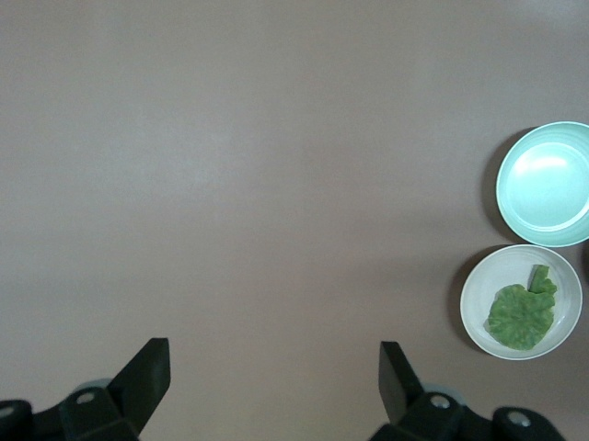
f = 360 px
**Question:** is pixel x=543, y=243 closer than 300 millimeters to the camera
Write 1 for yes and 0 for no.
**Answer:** 0

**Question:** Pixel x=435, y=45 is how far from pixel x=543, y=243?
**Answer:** 36.4 centimeters.

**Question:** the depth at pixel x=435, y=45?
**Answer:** 56.1 centimeters.

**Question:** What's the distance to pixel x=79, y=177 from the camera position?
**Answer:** 59.7 centimeters.

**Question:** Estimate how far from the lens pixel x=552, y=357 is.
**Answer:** 61.8 centimeters.

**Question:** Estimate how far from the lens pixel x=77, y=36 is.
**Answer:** 57.0 centimeters.

